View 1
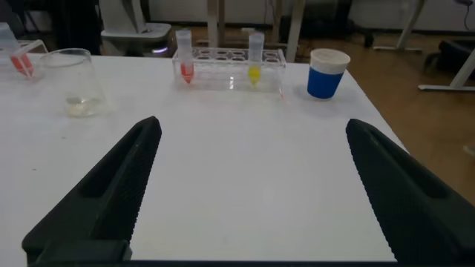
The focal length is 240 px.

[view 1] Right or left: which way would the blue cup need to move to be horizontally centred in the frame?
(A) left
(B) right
(A) left

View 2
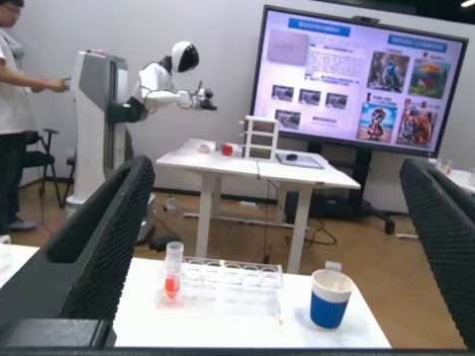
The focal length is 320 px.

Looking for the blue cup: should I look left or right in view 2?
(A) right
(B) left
(A) right

